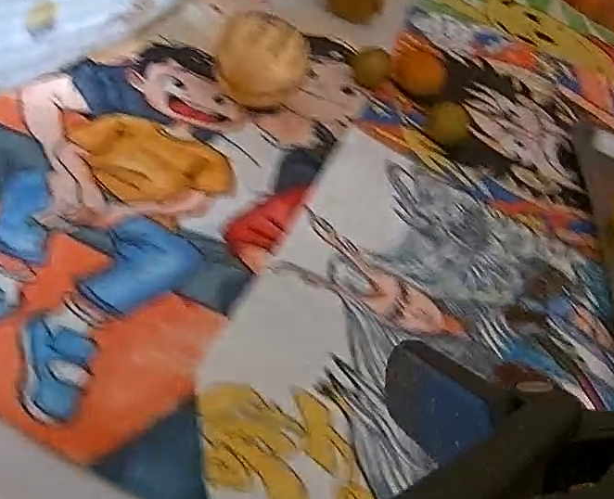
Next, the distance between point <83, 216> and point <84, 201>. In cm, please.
0.9 cm
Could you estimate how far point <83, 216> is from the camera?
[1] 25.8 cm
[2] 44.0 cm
[1]
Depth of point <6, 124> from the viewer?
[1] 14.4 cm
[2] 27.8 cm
[2]
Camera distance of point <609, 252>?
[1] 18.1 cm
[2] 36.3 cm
[2]
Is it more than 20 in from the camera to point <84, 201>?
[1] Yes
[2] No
[2]
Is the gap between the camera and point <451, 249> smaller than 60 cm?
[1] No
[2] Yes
[2]
